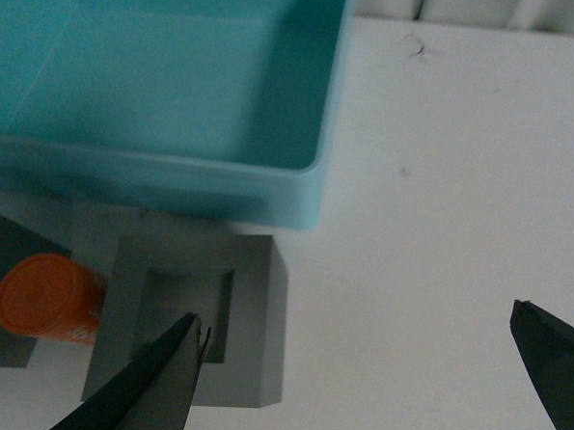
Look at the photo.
[request] Before grasping the orange cylinder at (x=52, y=297), should you move the gripper right? Return a boolean.
[reply] false
[request] How much farther forward along the approach axis is the orange cylinder at (x=52, y=297) than the fingertips? Tell me briefly.
[reply] The orange cylinder at (x=52, y=297) is 86 mm ahead.
